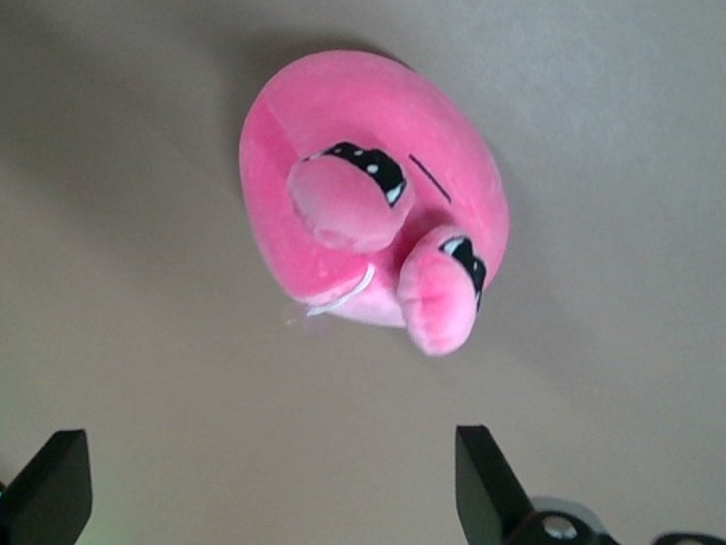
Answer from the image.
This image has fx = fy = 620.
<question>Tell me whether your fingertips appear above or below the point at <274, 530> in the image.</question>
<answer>Above.</answer>
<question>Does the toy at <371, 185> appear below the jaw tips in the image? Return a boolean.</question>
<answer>False.</answer>
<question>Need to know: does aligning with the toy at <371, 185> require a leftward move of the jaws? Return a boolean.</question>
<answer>False</answer>
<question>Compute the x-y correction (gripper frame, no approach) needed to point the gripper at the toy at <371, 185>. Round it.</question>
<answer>Right: 4cm, up: 6cm.</answer>
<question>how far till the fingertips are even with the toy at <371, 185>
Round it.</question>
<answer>12cm.</answer>
